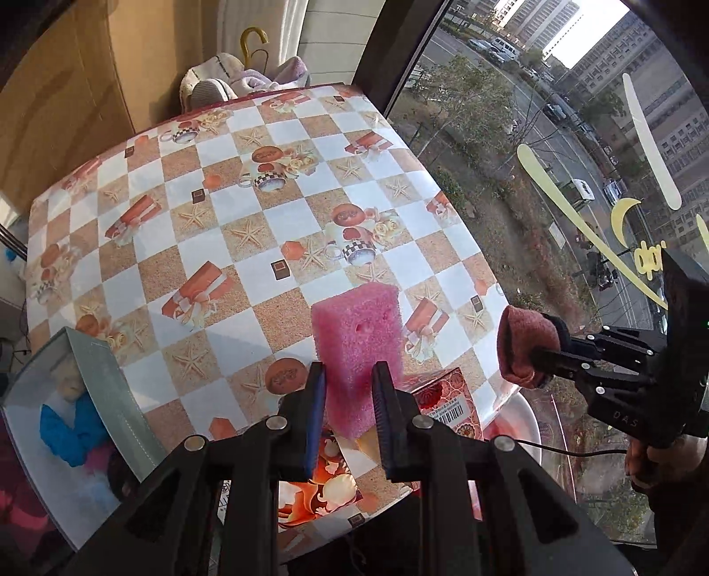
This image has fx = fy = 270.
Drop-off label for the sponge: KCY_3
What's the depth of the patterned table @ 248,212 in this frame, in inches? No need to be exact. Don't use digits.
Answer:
Fourteen inches
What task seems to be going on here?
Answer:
A gripper seems to be picking up or moving a pink sponge over a table, while a second gripper holds a reddish cloth-like item.
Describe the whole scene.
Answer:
A table with a checked cloth printed with starfish and other designs stands beside a large window overlooking a street with cars and buildings. A black gripper in the foreground has a pink sponge between its jaws, and another gripper on the right holds a reddish, cloth-like item. An open box with mixed items inside sits at the lower left.
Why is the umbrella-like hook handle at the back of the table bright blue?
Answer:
The curved hook handle at the back is actually yellow, not blue.
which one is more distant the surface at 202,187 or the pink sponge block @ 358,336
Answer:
The surface at 202,187
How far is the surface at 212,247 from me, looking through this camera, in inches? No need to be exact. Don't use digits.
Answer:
Thirteen inches
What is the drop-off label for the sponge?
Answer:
The drop-off label for the sponge is KCY_3.
